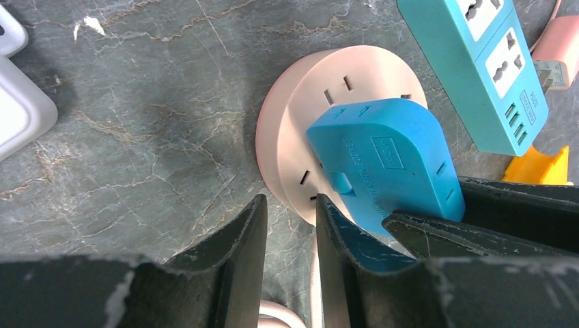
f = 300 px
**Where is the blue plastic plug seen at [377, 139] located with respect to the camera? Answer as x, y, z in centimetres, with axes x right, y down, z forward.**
(2.9, -0.9, 10.3)

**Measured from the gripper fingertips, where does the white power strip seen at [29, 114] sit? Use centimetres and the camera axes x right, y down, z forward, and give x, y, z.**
(-8.2, -3.5, -5.6)

